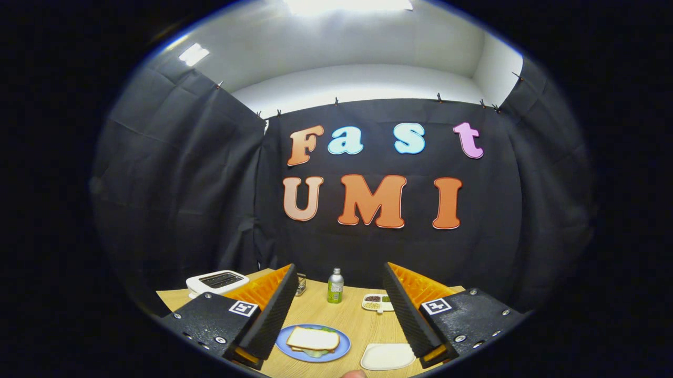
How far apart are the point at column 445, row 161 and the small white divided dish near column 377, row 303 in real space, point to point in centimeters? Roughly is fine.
90 cm.
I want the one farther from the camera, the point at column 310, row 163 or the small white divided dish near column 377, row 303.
The point at column 310, row 163.
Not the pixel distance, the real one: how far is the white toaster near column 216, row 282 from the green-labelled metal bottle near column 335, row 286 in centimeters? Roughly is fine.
44 cm.
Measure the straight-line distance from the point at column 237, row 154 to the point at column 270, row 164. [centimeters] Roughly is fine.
29 cm.
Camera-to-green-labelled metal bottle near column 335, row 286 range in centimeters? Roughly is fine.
59 cm.
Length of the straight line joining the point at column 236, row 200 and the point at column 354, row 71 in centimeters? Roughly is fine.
196 cm.
